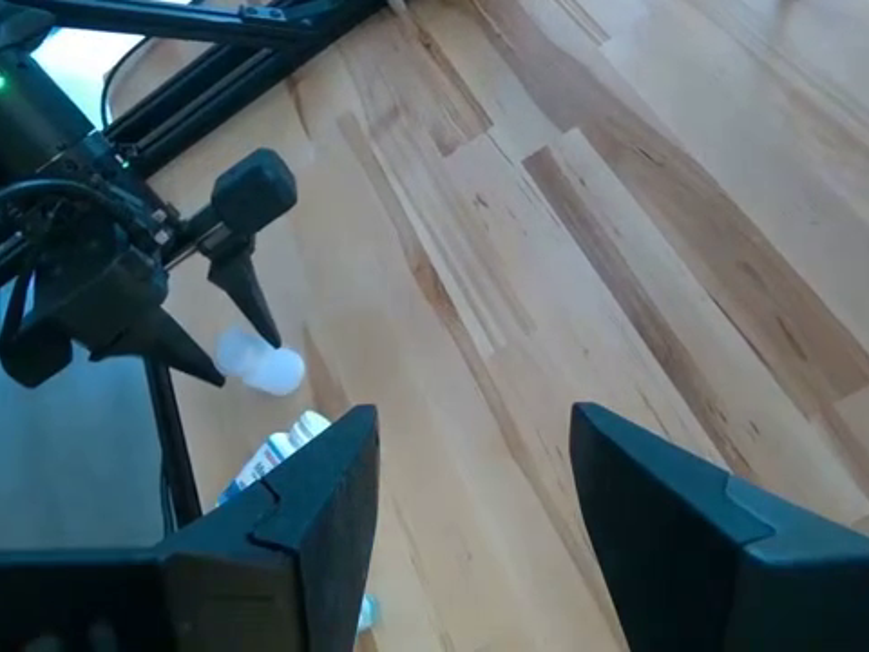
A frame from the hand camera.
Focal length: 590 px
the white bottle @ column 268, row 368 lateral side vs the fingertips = Left
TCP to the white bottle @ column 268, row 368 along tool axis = 24.9 centimeters
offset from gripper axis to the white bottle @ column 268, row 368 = 11.4 centimeters left / 10.2 centimeters down
